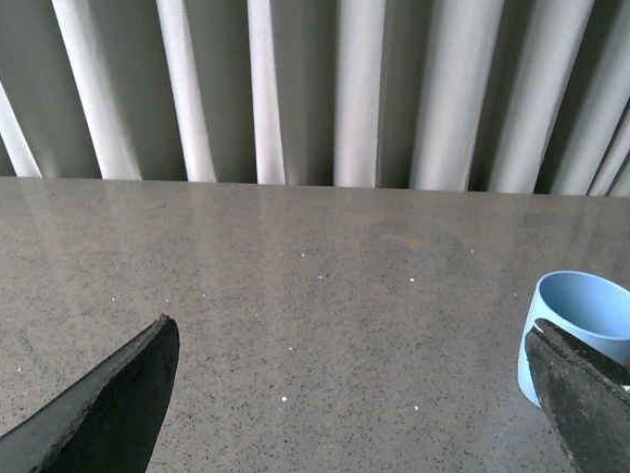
What depth does the camera see the point at (77,172) at, in centimetres? Digits only.
=> 77.0
Say how much deeper the point at (602,268) sits than the point at (45,456). Use centimetres. Digits only.
=> 48.9
Which has the larger distance to the camera, the point at (110,296) or the point at (391,159)?
=> point at (391,159)
The point at (165,163) — depth, in centimetres? Digits only.
=> 76.5
Give me the depth of the point at (244,75). Use centimetres. Digits only.
=> 66.9
